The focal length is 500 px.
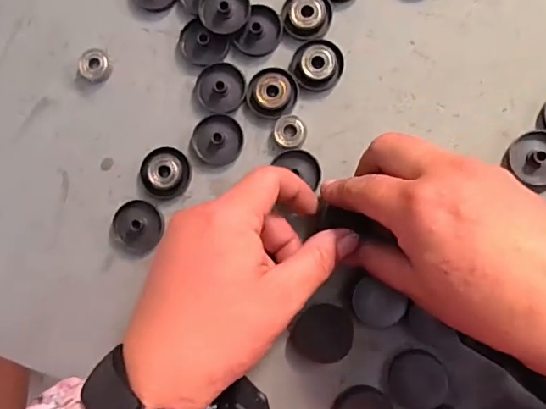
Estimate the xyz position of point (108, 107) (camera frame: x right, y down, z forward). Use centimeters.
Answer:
(-11.1, -6.6, 33.9)

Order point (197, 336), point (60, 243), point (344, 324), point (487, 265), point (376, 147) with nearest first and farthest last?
1. point (487, 265)
2. point (197, 336)
3. point (376, 147)
4. point (344, 324)
5. point (60, 243)

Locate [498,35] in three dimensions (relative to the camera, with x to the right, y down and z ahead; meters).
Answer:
(0.143, -0.108, 0.318)

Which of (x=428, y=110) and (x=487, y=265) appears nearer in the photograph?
(x=487, y=265)

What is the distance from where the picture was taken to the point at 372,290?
0.297 metres

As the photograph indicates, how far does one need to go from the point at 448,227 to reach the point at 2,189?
0.290 m

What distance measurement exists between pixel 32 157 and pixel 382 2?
25.7 cm

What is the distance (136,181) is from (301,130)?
114 millimetres

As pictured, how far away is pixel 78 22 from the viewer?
34.5 cm

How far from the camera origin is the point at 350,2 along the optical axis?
328mm

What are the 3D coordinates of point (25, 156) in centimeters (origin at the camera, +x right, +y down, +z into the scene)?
(-16.9, -3.3, 34.3)

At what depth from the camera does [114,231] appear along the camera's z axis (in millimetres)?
330

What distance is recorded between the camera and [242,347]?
232 mm

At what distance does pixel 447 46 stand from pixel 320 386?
0.230m

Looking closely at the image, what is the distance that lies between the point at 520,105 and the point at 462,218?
13.9 cm

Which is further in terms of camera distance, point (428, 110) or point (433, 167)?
point (428, 110)

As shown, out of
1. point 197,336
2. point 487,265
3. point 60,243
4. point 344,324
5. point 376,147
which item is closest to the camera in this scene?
point 487,265

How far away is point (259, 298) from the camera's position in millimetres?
239

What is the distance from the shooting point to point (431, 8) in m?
0.324

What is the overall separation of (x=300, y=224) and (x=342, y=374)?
9.7 cm

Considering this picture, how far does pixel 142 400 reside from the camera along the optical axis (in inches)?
8.82

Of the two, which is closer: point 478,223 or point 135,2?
point 478,223

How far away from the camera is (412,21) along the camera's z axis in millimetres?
325
